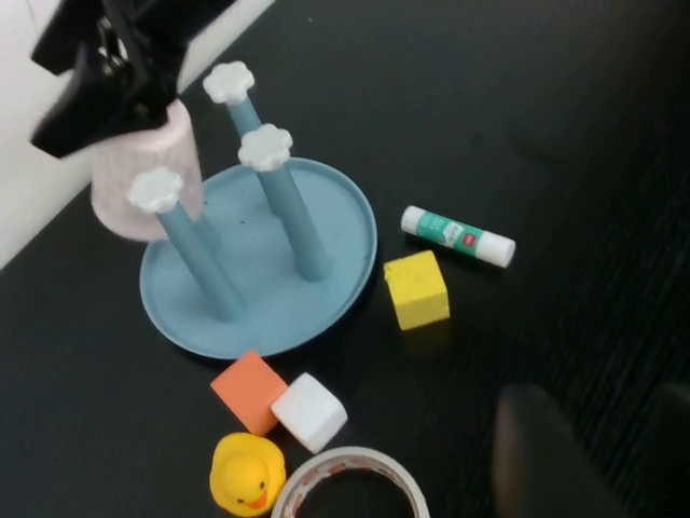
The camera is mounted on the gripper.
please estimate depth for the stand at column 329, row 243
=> That's 534 millimeters.
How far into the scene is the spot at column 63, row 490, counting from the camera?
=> 439 millimeters, roughly.
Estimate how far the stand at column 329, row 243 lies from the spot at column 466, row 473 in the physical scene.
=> About 214 millimeters.
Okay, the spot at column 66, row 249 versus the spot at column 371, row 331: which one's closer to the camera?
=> The spot at column 371, row 331 is the nearer one.
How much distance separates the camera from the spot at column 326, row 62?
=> Somewhere near 687 millimeters.
